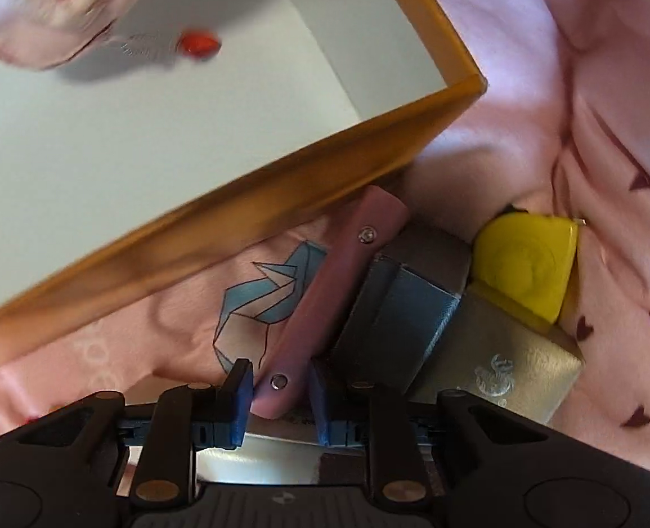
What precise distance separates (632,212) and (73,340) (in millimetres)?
260

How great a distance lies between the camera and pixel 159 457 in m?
0.067

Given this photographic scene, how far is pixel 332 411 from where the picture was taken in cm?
10.6

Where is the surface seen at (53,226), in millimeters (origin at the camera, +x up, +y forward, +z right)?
(19, 177, -134)

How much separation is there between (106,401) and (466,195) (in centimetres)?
14.6

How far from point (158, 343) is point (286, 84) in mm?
131

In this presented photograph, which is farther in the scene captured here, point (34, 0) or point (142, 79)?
point (142, 79)

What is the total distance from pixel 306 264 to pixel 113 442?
0.371 feet

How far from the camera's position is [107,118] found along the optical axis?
177 mm

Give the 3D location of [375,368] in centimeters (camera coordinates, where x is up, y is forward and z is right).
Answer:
(-3.4, 13.5, 1.7)

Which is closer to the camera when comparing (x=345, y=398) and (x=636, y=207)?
(x=345, y=398)

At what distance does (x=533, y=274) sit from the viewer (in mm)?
159

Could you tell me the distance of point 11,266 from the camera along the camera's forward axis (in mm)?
177

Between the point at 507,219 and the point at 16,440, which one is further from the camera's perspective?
the point at 507,219

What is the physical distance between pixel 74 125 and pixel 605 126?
0.251 meters

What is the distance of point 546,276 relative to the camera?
0.516ft

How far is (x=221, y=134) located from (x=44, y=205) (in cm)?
9.9

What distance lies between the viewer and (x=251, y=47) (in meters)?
0.176

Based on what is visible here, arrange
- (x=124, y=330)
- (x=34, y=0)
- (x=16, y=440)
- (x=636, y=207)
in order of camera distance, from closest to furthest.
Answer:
1. (x=16, y=440)
2. (x=34, y=0)
3. (x=636, y=207)
4. (x=124, y=330)

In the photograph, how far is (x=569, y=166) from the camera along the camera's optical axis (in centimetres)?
16.0

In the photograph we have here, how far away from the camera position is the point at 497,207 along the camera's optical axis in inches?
6.45

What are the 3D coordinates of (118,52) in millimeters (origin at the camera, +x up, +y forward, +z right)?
(109, 175, -102)

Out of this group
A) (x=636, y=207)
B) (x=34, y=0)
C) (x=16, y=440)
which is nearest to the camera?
(x=16, y=440)
